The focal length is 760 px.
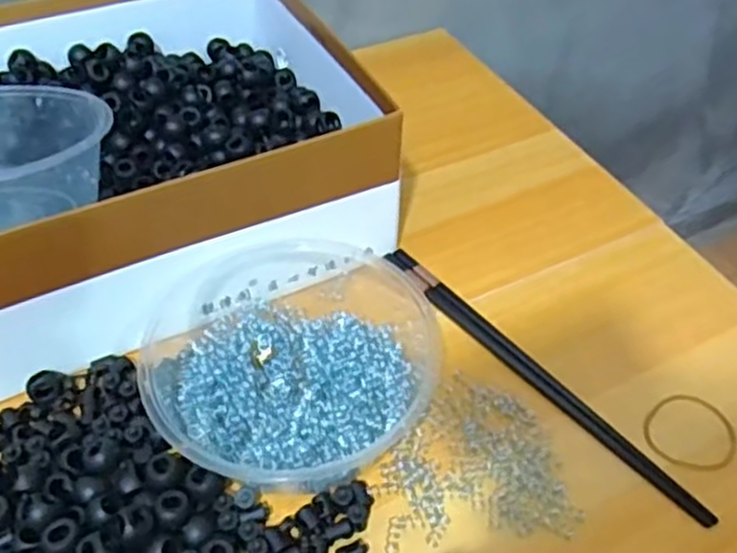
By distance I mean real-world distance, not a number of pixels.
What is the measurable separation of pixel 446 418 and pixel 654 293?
0.170m

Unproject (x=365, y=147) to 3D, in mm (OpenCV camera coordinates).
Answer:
(-2, -74, 434)

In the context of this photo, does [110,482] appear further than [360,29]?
No

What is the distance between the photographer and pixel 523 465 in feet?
1.275

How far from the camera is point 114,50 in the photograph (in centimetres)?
51.4

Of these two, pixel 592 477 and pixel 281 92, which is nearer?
pixel 592 477

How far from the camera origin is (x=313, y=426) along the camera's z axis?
37.3 cm

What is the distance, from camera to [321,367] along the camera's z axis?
0.402m

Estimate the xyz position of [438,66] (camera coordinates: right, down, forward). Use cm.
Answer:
(6.0, -18.1, 64.8)

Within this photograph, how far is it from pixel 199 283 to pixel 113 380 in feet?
0.234

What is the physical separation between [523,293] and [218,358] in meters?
0.195

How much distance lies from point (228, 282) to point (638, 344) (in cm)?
24.7

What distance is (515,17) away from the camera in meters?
0.727

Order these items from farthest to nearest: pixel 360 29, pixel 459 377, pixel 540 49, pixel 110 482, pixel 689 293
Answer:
1. pixel 540 49
2. pixel 360 29
3. pixel 689 293
4. pixel 459 377
5. pixel 110 482

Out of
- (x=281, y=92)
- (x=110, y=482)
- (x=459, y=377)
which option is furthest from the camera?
(x=281, y=92)

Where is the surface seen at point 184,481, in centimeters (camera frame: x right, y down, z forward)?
(-8.7, 9.8, 36.5)

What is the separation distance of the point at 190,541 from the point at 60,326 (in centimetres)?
14.6

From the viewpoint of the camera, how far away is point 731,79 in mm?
1005

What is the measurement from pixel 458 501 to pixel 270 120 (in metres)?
0.280

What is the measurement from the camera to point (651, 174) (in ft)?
3.491

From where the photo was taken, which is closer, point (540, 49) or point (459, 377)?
point (459, 377)

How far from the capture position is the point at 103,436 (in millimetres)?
386

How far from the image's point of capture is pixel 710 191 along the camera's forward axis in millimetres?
1178
